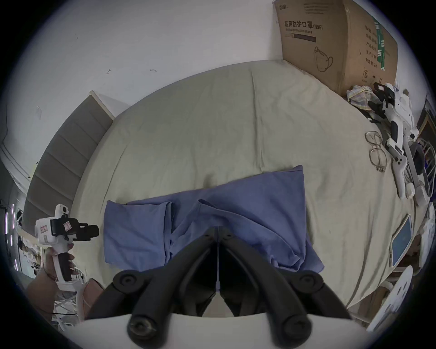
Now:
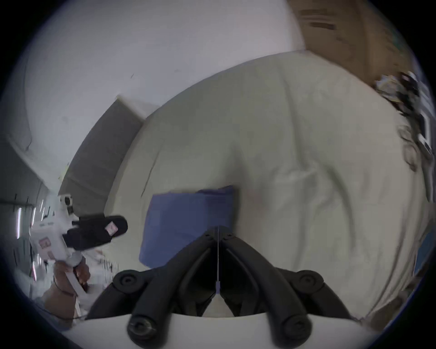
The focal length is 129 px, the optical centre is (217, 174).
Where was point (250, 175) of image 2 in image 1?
[207, 175]
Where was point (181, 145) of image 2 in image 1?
[145, 146]
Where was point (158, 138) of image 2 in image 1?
[124, 137]
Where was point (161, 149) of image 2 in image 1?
[126, 149]
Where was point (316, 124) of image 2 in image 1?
[277, 128]
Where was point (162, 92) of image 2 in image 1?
[135, 91]
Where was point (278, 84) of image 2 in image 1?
[245, 90]
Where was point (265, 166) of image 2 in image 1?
[221, 166]
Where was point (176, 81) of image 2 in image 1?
[149, 81]
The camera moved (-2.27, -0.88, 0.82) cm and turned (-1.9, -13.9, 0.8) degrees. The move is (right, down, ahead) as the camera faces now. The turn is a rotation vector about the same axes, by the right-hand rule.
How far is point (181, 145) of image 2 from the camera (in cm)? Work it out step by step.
In image 1: (145, 146)
Lens distortion: too large to triangulate
Estimated depth ≈ 42.8 cm
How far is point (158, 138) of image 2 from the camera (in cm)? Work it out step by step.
In image 1: (124, 137)
Lens distortion: too large to triangulate
Estimated depth ≈ 57.8 cm
